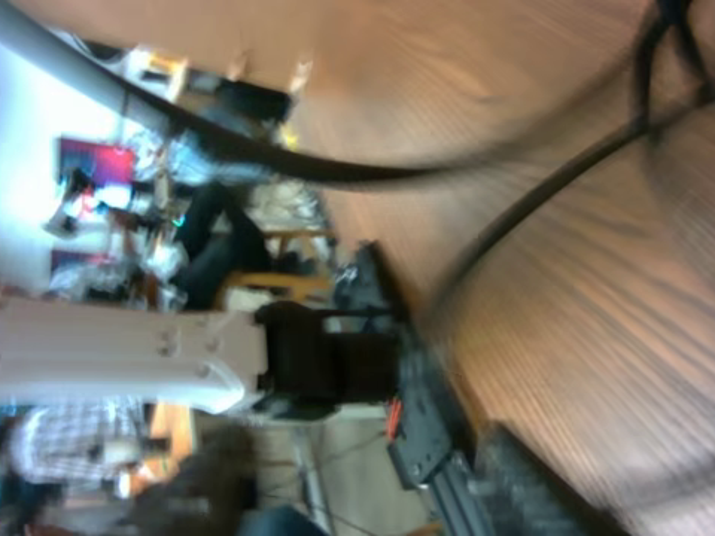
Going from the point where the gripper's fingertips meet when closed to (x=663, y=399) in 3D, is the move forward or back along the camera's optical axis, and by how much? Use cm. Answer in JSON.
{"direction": "forward", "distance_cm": 15.7}

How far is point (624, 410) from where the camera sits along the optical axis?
27.1cm

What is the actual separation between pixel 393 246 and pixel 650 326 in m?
0.283

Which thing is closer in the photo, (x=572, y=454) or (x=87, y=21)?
(x=572, y=454)

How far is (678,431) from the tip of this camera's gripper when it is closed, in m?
0.228

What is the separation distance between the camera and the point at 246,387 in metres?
0.326

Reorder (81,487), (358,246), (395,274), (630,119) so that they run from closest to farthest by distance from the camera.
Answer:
(630,119), (395,274), (358,246), (81,487)

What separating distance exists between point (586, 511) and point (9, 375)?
0.921ft

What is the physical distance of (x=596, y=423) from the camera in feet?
0.939

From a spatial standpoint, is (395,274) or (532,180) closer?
(532,180)

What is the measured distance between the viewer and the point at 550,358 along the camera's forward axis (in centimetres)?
32.0

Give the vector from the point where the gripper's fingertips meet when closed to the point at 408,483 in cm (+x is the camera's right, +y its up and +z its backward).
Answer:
(4.0, -14.9, -31.5)

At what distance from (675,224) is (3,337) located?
35.5cm

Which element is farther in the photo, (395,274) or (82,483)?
(82,483)

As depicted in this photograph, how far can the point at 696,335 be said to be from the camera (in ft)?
0.786

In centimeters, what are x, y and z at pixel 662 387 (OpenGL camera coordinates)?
(16.5, -6.5, -25.3)

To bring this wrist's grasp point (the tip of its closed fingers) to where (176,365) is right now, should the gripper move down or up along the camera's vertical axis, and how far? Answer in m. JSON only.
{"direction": "down", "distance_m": 0.026}

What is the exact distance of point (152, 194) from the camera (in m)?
2.591

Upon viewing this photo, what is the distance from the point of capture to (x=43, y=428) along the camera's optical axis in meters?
1.749

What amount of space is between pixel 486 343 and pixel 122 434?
1.771 m

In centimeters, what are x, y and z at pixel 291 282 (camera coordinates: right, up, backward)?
(-24.9, -5.3, -185.7)

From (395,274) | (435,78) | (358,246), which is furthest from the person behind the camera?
(358,246)

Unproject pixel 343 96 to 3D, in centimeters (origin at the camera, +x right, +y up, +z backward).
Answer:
(-1.8, 23.2, -65.2)

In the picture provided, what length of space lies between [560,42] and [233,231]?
5.260 feet

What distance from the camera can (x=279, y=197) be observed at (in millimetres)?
3336

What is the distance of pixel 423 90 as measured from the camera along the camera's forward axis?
0.478 metres

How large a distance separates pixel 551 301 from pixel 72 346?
293 mm
